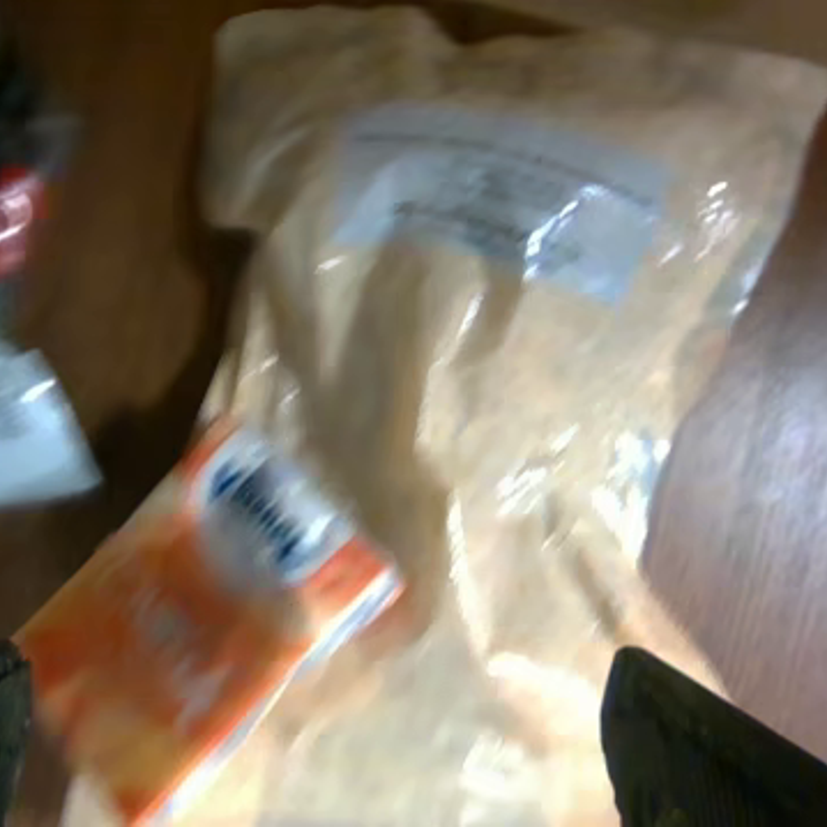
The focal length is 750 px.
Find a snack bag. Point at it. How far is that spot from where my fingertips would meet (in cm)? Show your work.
Where the fingertips would meet: at (311, 684), depth ≈ 9.5 cm
Snack bag: at (215, 600), depth ≈ 15.0 cm
Ahead = object depth − fingertip depth = 15.0 − 9.5 = 5.5 cm
Right of the fingertips ≈ -1.9 cm
Down from the fingertips ≈ 0.3 cm
Straight-line distance = √(ahead² + right² + down²) = √(5.5² + (-1.9)² + 0.3²) = 5.8 cm
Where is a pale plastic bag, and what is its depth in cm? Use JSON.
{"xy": [507, 196], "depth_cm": 16.7}
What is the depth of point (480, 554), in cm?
17.8
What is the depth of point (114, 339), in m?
0.195
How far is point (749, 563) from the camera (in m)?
0.204
